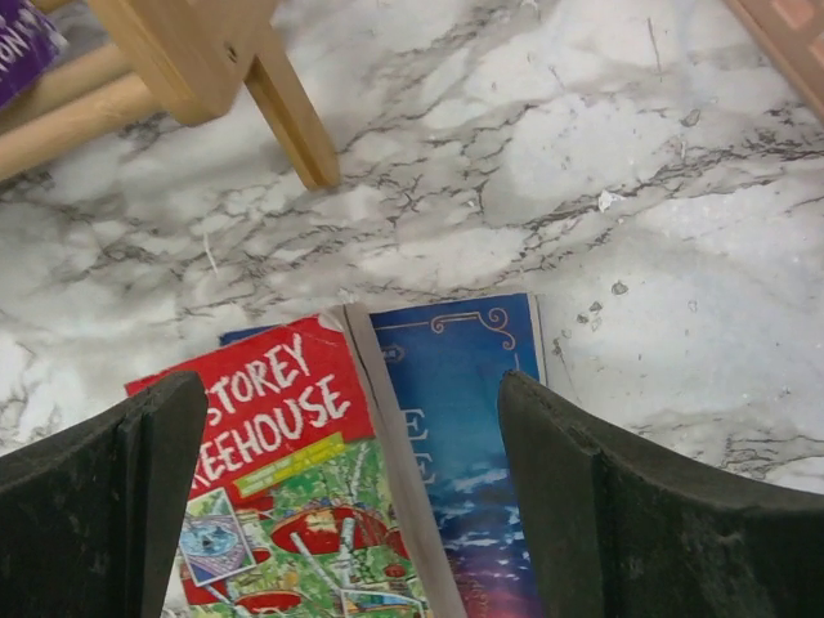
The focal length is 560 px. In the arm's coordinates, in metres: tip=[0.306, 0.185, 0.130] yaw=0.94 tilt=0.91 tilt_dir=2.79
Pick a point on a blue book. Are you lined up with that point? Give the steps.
Blue book: at (458, 341)
Spot straight below the gripper: (426, 354)
Offset right in the picture ≈ 0.013 m
Offset up in the picture ≈ 0.006 m
Picture right, in the arm's axes = (cos(yaw), sin(yaw)) = (cos(0.94), sin(0.94)) = (0.590, 0.808)
Picture up, in the arm's axes = (-sin(yaw), cos(yaw)) = (-0.808, 0.590)
Move = offset right × picture right + offset up × picture up = 0.013 × (0.590, 0.808) + 0.006 × (-0.808, 0.590) = (0.003, 0.014) m
Goal = tip + move = (0.306, 0.185) + (0.003, 0.014) = (0.309, 0.199) m
Distance to move = √(0.003² + 0.014²) = 0.014 m
Lined up (within 0.02 m)? 0.014 < 0.02, so yes
